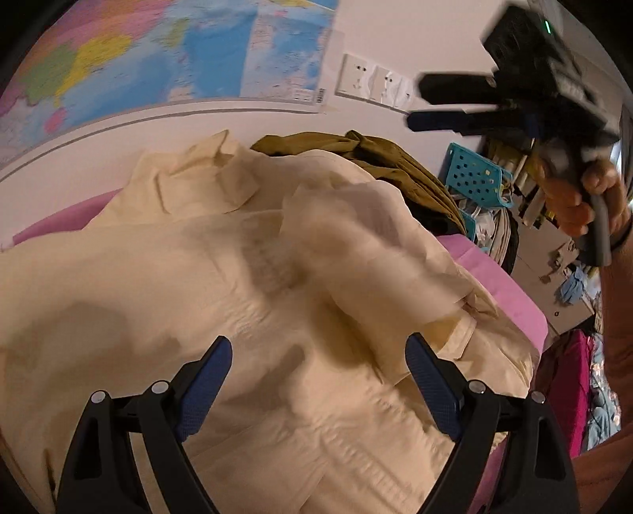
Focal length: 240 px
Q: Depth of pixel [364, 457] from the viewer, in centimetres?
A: The camera is 13.2 cm from pixel [364, 457].
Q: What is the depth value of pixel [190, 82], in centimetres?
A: Roughly 20.9 cm from the viewpoint.
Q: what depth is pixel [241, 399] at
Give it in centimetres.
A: Depth: 14.3 cm.
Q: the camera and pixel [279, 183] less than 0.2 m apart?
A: Nope
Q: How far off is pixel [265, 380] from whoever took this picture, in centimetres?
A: 15.7 cm or so.
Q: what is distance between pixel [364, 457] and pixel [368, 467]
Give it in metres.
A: Just about 0.009 m.
